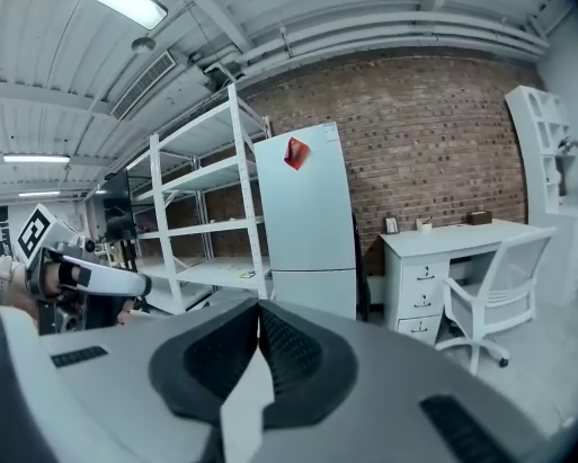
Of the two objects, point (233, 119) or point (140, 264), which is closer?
point (233, 119)

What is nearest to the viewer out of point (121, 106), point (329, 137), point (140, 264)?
point (329, 137)

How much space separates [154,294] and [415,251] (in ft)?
9.03

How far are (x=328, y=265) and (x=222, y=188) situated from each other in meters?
1.39

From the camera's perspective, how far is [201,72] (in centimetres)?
114.5

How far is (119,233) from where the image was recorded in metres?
1.25

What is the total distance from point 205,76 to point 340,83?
137.7 centimetres

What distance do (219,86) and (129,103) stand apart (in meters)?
1.13

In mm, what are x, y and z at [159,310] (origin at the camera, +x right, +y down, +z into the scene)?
(-1545, 1012, 1641)

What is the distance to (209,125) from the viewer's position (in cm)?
113.7

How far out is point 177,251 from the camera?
2.10 metres

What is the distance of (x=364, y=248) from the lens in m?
1.52

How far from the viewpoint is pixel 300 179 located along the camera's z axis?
95.6 cm

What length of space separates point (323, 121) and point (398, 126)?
68.3 centimetres

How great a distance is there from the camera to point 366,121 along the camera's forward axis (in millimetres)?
1329

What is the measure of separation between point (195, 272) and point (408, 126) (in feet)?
7.70

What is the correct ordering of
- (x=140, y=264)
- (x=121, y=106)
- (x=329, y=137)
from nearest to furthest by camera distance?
(x=329, y=137) → (x=121, y=106) → (x=140, y=264)

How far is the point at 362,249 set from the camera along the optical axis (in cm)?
152.4

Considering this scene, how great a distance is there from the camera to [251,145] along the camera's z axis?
1.13m

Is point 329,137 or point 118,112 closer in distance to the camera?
point 329,137

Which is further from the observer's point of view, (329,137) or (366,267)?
(366,267)

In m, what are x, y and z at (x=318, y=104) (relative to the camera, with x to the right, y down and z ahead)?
(0.318, -1.208, 1.393)

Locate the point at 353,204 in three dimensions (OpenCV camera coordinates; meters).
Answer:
(0.575, -0.234, 1.486)
